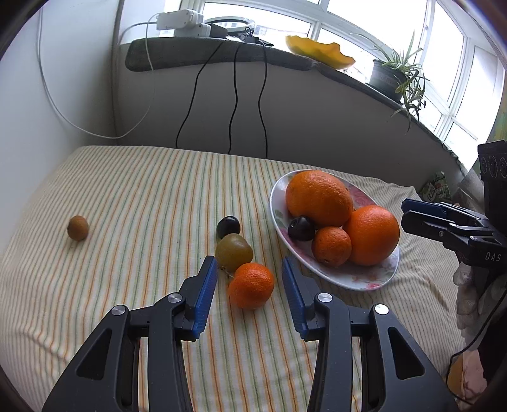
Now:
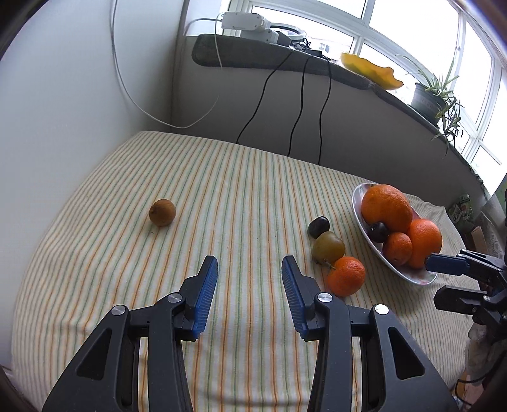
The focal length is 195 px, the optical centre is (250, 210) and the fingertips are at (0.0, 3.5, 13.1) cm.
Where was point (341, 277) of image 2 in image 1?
[236, 288]
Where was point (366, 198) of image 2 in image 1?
[288, 189]
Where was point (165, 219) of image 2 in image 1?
[79, 234]
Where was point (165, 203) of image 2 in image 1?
[77, 219]
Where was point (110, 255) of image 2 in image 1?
[42, 270]
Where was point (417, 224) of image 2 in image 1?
[360, 214]
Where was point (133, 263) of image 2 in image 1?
[57, 276]
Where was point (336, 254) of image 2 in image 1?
[238, 260]
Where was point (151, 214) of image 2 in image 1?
[68, 230]
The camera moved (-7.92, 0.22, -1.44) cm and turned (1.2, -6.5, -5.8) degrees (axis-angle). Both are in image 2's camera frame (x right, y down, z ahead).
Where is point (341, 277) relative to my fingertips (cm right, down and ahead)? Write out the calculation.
Same point in image 1: (236, 288)
Lens distortion: too large to triangulate
Depth by eye ~ 14.9 cm
Right of the camera ~ 7.9 cm
Down from the camera ~ 5.7 cm
From the fingertips = (right, down, depth) - fingertips = (7.9, 5.7, 14.9) - (0.0, 3.5, 13.1) = (7.9, 2.2, 1.8) cm
Between the fingers? no
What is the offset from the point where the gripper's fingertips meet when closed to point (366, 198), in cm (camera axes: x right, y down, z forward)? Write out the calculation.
Same point in image 1: (288, 189)
Lens distortion: too large to triangulate
Depth by eye ~ 20.8 cm
Right of the camera ~ 14.3 cm
Down from the camera ~ -1.5 cm
From the fingertips = (right, down, depth) - fingertips = (14.3, -1.5, 20.8) - (0.0, 3.5, 13.1) = (14.3, -5.0, 7.7) cm
Between the fingers? no
